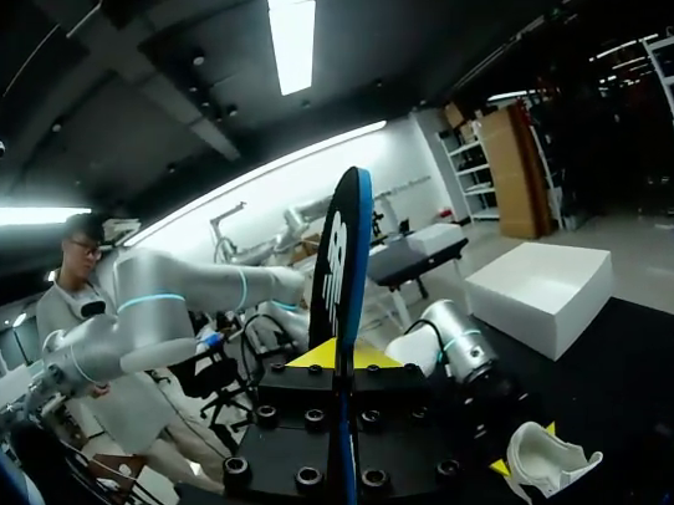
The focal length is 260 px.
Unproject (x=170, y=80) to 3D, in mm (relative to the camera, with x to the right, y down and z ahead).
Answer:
(-1559, -1572, 1682)

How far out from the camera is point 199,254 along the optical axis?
474.7 centimetres

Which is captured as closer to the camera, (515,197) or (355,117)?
(515,197)

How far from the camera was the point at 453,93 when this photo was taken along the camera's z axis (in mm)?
4037

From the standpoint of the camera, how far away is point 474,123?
347.7 centimetres

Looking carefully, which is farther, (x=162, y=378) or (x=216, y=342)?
(x=162, y=378)

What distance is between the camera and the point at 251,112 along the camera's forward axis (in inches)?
150.64

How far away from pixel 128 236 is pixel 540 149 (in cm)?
715.0

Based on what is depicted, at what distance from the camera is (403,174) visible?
484.5cm

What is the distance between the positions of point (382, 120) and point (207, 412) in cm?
546.0

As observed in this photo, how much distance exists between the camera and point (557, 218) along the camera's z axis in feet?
8.407

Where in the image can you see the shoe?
(550, 455)

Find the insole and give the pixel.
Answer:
(342, 327)

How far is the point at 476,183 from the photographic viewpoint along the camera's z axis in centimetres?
480.7

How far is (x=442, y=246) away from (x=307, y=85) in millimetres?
1893

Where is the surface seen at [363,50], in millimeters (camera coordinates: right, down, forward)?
(371, -3017, 3078)

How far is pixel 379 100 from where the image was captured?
15.249ft

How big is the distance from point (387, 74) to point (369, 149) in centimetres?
156.8

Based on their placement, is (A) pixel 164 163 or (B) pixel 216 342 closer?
(B) pixel 216 342
